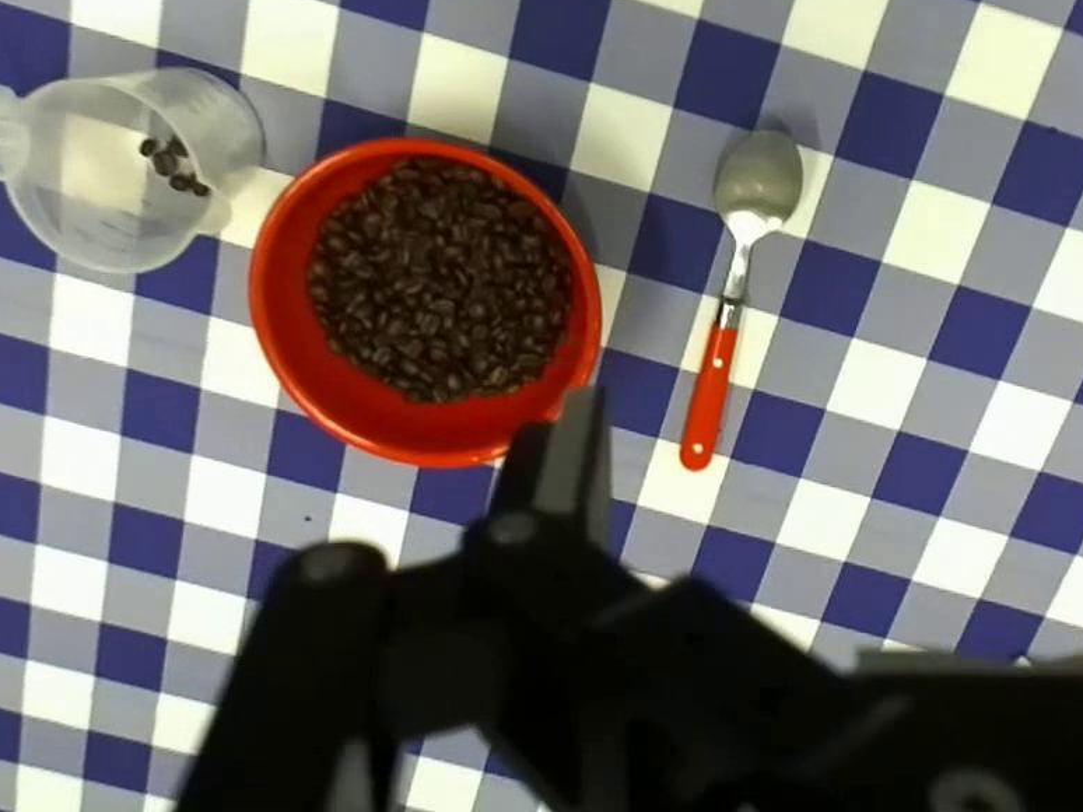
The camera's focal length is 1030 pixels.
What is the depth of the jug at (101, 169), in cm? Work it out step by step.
True span: about 9.1 cm
Edge pixels: (94, 78), (111, 274)
Apparent span = sqrt((111 - 94)^2 + (274 - 78)^2) = 197 px
Depth = focal length * true span / apparent span = 1030 * 9.1 / 197 = 47.6 cm
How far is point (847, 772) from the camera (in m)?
0.075
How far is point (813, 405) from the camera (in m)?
0.545
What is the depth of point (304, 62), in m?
0.487
